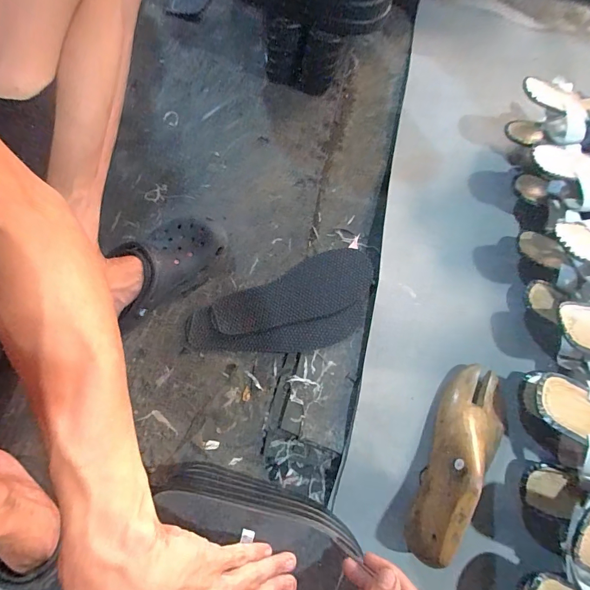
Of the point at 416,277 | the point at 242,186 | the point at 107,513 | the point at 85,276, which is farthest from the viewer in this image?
the point at 242,186

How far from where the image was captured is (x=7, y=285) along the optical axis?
0.788 feet

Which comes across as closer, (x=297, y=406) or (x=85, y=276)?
(x=85, y=276)

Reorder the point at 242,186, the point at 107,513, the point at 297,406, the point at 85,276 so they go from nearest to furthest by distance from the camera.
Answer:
the point at 107,513, the point at 85,276, the point at 297,406, the point at 242,186

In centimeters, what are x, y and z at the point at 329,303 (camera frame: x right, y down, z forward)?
(4.9, 1.2, 50.6)

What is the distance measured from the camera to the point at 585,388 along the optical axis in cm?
41.5

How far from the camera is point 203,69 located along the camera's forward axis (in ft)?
2.194

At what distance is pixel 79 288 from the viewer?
253mm

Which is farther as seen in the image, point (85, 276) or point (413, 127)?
point (413, 127)

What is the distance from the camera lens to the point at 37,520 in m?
0.370

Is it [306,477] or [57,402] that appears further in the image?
[306,477]

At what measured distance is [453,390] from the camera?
455mm

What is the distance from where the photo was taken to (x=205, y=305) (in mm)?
528

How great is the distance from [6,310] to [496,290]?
1.903 ft

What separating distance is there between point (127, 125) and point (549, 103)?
687 mm

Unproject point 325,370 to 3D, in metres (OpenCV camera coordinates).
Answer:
(0.042, 0.104, 0.484)

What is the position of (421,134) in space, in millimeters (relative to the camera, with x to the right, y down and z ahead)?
(229, -291, 639)

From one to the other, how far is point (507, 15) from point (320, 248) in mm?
625

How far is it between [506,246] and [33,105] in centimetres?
62.0

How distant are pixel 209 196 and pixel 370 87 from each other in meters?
0.371

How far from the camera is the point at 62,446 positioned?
225mm

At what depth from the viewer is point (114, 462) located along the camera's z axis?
0.235m

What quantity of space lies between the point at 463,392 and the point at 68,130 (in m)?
0.532
